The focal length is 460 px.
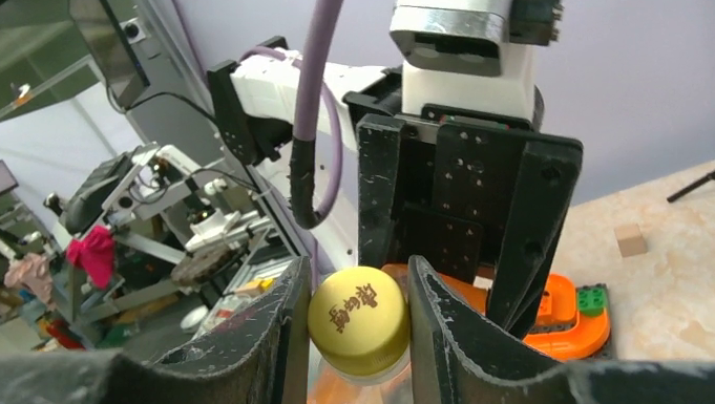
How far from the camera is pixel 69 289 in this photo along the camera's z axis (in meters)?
3.38

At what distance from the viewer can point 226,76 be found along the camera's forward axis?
474 mm

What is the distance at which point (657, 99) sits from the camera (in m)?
0.71

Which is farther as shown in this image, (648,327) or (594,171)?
(594,171)

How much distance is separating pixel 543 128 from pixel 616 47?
162mm

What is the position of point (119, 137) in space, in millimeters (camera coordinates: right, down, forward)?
(-1757, -473, 3405)

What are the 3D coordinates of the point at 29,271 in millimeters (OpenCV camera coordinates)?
(-2021, 428, 2854)

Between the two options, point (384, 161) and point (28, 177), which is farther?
point (28, 177)

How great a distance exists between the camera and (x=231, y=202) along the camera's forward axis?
1541 millimetres

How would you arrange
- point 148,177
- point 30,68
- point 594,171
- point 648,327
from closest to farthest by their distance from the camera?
point 648,327
point 594,171
point 148,177
point 30,68

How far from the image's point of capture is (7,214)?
10.642 feet

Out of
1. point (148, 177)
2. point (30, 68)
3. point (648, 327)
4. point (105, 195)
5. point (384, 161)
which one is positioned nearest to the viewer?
point (384, 161)

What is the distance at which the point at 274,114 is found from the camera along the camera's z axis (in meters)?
0.47

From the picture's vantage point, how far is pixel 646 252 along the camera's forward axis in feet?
1.91

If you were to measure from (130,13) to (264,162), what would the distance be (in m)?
0.46

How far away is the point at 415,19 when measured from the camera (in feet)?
0.54

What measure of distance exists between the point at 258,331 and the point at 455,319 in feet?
0.12

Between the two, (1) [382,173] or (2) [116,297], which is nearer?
(1) [382,173]

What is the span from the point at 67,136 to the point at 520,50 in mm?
3869

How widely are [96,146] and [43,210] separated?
0.58m

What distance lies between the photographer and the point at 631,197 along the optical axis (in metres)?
0.70

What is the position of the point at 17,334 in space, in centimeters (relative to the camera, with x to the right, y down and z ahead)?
(-281.8, 109.8, 383.1)

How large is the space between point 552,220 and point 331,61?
65.8 centimetres
